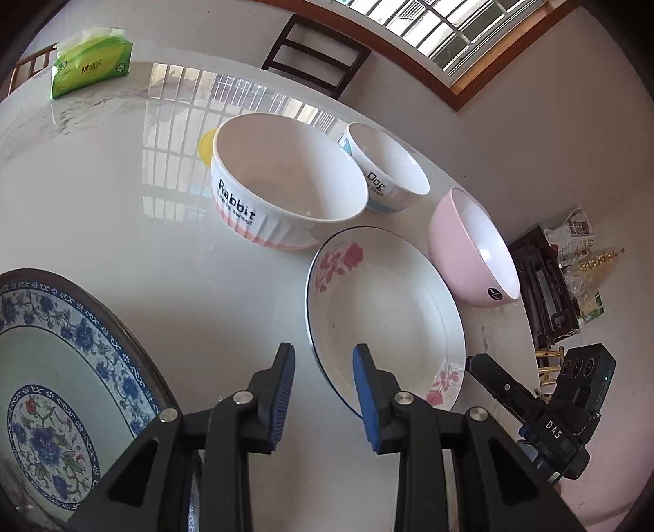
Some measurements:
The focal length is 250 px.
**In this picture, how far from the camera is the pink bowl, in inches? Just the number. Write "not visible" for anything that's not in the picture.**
7.6

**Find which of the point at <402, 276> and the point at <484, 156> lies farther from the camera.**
point at <484, 156>

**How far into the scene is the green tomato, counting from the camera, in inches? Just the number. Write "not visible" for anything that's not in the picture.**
not visible

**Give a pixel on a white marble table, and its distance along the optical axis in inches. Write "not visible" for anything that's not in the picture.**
<143, 253>, 5.2 inches

